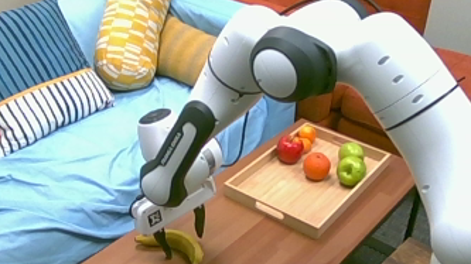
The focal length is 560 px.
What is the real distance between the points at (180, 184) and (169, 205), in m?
0.058
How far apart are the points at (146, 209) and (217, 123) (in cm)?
33.7
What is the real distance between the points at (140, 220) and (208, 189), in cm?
17.5
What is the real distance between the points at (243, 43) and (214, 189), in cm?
49.8
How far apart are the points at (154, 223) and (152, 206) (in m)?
0.044
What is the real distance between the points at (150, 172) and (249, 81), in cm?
26.9
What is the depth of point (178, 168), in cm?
97.0
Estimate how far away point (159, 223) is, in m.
1.194
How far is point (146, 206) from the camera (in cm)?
115.6
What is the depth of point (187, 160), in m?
0.951
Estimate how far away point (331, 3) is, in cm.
78.3
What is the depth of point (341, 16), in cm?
76.5
